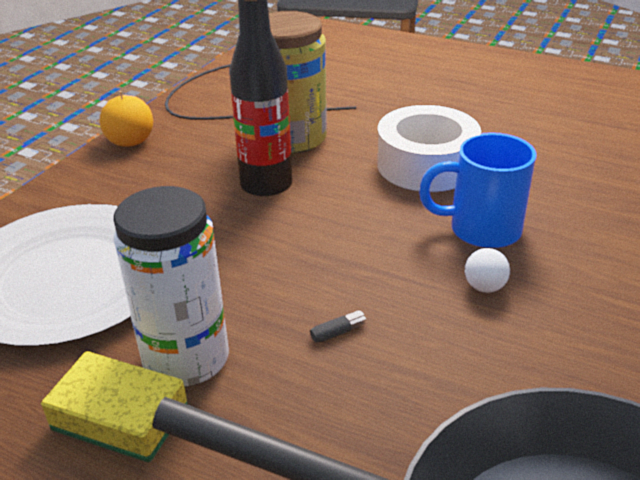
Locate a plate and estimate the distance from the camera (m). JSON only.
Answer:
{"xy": [60, 276], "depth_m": 0.710}

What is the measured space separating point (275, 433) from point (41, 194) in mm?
440

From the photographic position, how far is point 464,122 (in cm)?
85.1

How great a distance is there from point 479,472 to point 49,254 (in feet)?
1.525

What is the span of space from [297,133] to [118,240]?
1.264ft

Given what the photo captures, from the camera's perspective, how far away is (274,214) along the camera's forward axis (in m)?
0.794

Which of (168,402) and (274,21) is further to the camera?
(274,21)

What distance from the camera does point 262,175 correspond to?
0.806m

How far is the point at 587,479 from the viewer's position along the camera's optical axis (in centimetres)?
51.7

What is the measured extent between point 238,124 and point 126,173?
172mm

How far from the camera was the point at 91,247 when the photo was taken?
0.746m

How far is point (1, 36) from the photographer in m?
3.392

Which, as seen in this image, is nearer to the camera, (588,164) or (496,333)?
(496,333)

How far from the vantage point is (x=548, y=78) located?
105.4 centimetres

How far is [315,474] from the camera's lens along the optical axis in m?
0.469

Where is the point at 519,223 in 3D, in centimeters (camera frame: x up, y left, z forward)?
(1.6, -19.8, 73.4)

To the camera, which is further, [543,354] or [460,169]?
[460,169]

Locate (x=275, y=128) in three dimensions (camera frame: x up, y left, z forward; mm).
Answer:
(117, 47, 777)
